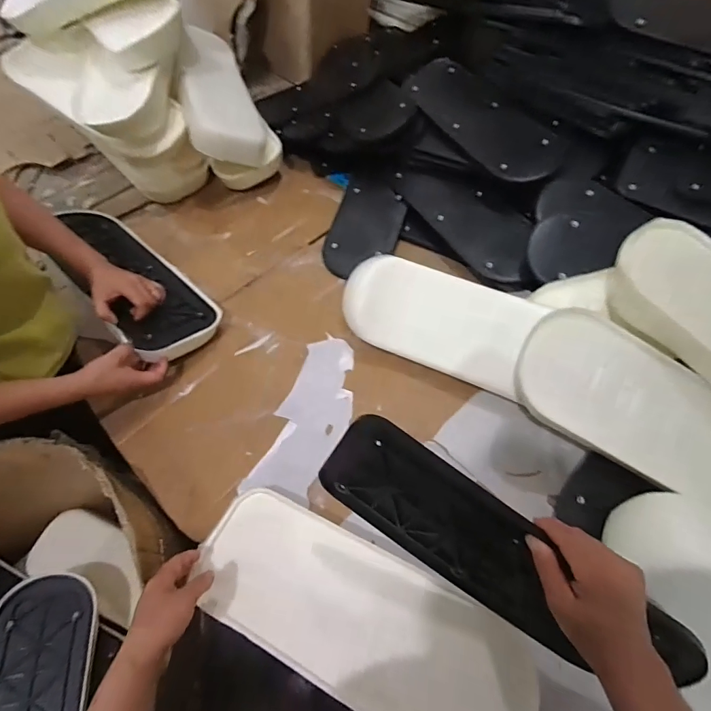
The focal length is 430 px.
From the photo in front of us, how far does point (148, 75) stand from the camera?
89.1cm

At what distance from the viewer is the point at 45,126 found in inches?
44.55

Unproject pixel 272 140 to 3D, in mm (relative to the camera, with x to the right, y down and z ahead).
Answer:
(-185, -478, 991)

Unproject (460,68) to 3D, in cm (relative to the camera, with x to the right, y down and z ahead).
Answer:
(24.5, -66.1, 102.1)

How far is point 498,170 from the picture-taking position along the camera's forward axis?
839mm

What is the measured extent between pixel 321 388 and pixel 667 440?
0.515 meters

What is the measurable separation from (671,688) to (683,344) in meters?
0.431

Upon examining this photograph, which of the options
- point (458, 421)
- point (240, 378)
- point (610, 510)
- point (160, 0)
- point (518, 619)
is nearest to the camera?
point (518, 619)

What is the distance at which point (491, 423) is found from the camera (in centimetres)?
69.8

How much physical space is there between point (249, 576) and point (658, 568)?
51.4cm

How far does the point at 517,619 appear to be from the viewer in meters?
0.441

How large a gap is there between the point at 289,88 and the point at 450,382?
94.9 cm

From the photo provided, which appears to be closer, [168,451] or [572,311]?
[572,311]

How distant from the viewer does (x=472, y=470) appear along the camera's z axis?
65.5 cm

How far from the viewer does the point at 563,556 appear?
360mm

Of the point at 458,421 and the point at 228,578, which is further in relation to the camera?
the point at 458,421

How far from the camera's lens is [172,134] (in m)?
0.952

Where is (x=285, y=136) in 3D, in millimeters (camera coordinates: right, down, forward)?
(-168, -532, 1082)

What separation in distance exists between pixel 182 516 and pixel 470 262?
67.0cm

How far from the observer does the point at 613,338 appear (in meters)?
0.572

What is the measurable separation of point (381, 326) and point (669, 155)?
0.627m

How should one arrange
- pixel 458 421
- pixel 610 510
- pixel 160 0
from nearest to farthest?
pixel 610 510 < pixel 458 421 < pixel 160 0

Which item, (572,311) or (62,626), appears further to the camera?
(62,626)
